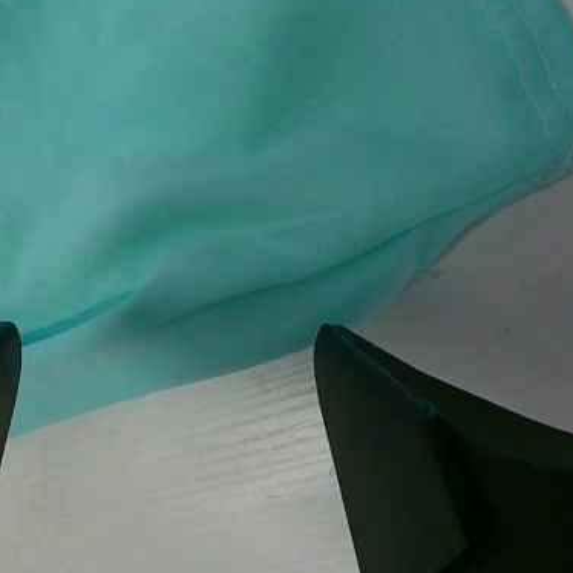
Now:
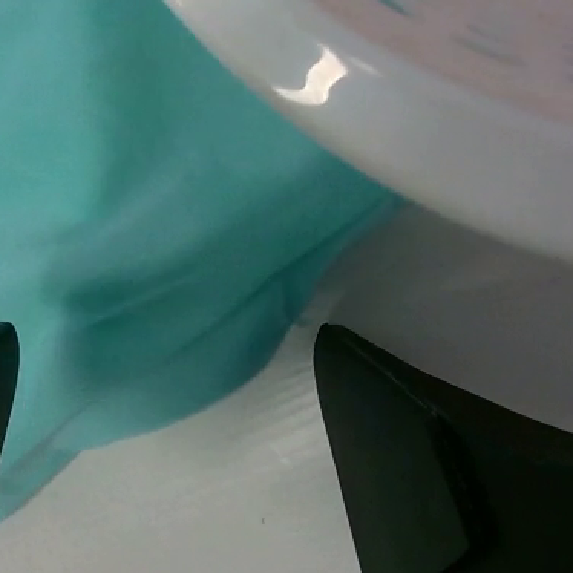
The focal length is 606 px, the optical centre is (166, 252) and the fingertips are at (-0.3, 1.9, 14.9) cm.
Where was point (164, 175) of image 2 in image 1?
[317, 127]
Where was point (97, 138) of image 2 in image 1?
[254, 85]
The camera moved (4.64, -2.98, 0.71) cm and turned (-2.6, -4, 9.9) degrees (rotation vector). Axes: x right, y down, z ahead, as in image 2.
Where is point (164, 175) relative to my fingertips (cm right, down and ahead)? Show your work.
In image 1: (317, 127)
Lens distortion: small
With the camera's turn undone = (317, 127) rotated by (2.6, 4, -9.9) degrees = (338, 67)
Parallax in x = 338 - 164 = 174 px
Pixels from centre = 338 - 166 = 172 px
Depth = (focal length · move right - pixels from centre · move ahead) / parallax = (606 · 4.64 - 172 · 0.71) / 174 = (2811.84 - 122.12) / 174 = 2689.72 / 174 = 15.5 cm
Right of the camera = (x - centre x) · depth / focal length = (164 - 166) · 15.5 / 606 = -0.1 cm
Down from the camera = (y - centre y) · depth / focal length = (175 - 252) · 15.5 / 606 = -2.0 cm
Offset = (right, down, depth) - fingertips = (-0.1, -2.0, 15.5) - (-0.3, 1.9, 14.9) = (0.2, -3.9, 0.6) cm
Between the fingers? no
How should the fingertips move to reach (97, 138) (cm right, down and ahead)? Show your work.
In image 1: (254, 85)
Lens distortion: small
With the camera's turn undone = (254, 85) rotated by (2.6, 4, -9.9) degrees = (266, 36)
Parallax in x = 266 - 97 = 169 px
Pixels from centre = 266 - 166 = 100 px
Depth = (focal length · move right - pixels from centre · move ahead) / parallax = (606 · 4.64 - 100 · 0.71) / 169 = (2811.84 - 71) / 169 = 2740.84 / 169 = 16.2 cm
Right of the camera = (x - centre x) · depth / focal length = (97 - 166) · 16.2 / 606 = -1.8 cm
Down from the camera = (y - centre y) · depth / focal length = (138 - 252) · 16.2 / 606 = -3.0 cm
Offset = (right, down, depth) - fingertips = (-1.8, -3.0, 16.2) - (-0.3, 1.9, 14.9) = (-1.5, -4.9, 1.3) cm
Between the fingers? no
